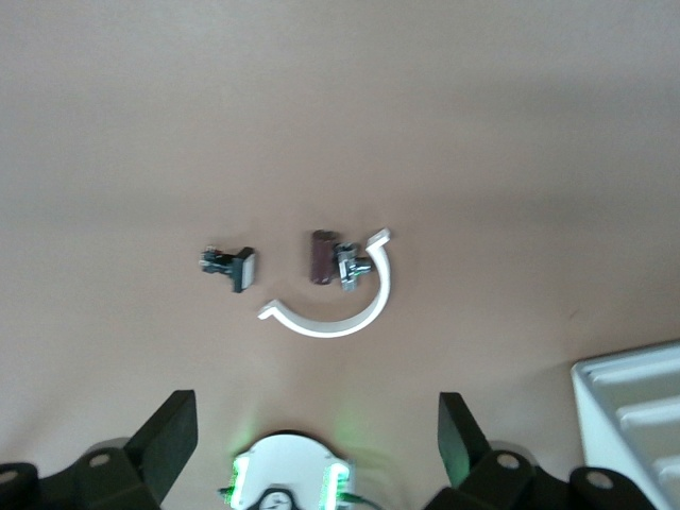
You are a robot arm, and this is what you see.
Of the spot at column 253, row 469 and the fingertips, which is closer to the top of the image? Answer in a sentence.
The fingertips are nearer the top of the image than the spot at column 253, row 469.

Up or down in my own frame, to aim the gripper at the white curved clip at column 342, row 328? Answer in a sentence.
To aim directly at the white curved clip at column 342, row 328, the end effector must shift, in its own frame, down.

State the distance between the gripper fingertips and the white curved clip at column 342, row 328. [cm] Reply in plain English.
About 37.8 cm from the white curved clip at column 342, row 328.

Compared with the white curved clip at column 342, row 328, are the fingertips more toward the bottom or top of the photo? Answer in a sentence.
The fingertips are nearer the bottom of the photo than the white curved clip at column 342, row 328.

